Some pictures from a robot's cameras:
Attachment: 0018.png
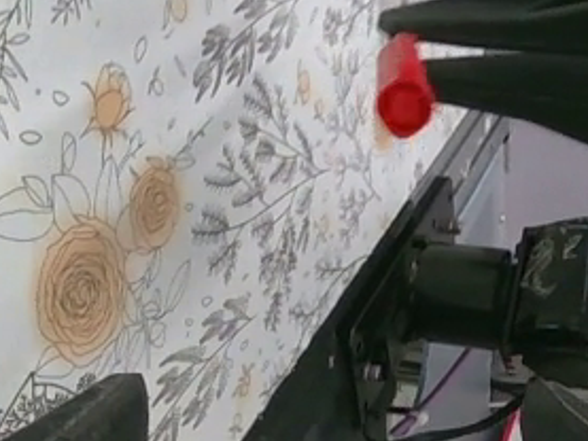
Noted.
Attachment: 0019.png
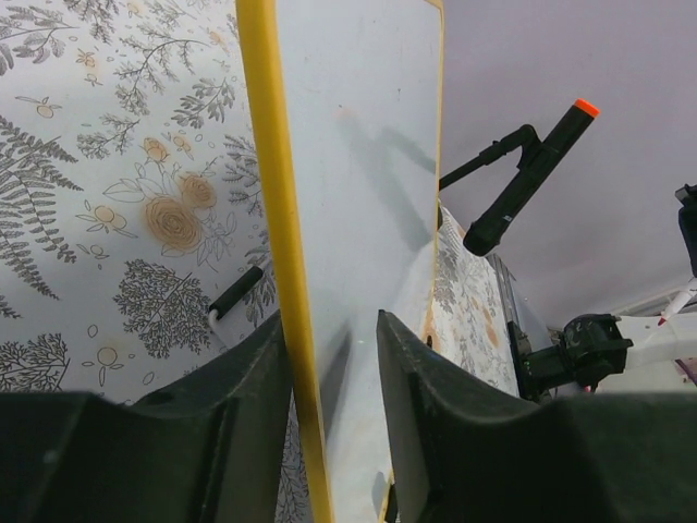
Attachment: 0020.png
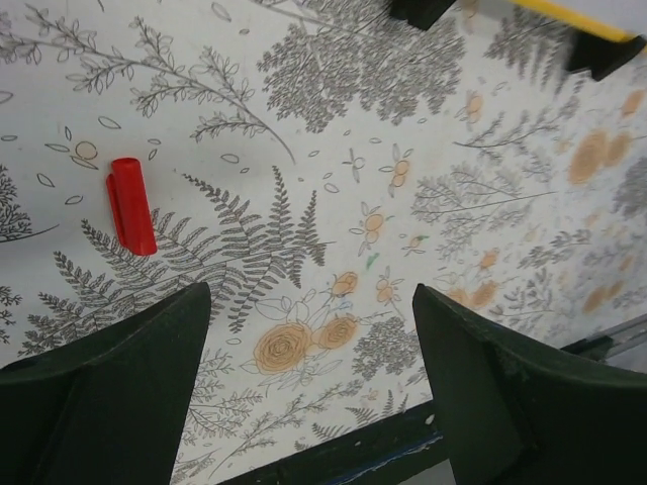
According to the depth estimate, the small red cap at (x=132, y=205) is 16.3 centimetres from the camera.
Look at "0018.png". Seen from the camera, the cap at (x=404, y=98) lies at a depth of 17.6 centimetres.
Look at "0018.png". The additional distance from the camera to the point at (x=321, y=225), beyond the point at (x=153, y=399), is 11.7 centimetres.
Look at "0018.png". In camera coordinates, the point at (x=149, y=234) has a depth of 26.9 centimetres.
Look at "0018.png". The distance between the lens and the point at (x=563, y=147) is 73.9 centimetres.
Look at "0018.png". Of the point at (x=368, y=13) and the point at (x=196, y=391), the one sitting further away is the point at (x=368, y=13).
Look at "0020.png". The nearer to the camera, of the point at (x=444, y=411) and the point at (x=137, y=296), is the point at (x=444, y=411).
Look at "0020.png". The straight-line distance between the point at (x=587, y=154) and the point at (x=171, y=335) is 35.3 centimetres.
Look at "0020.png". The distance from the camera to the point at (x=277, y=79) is 17.9 centimetres.
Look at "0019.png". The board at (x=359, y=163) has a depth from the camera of 14.4 centimetres.
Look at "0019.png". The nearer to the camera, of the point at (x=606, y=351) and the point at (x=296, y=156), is the point at (x=296, y=156).
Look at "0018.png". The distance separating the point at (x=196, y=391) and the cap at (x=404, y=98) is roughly 16.4 centimetres.
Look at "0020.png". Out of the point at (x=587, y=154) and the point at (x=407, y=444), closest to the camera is the point at (x=587, y=154).
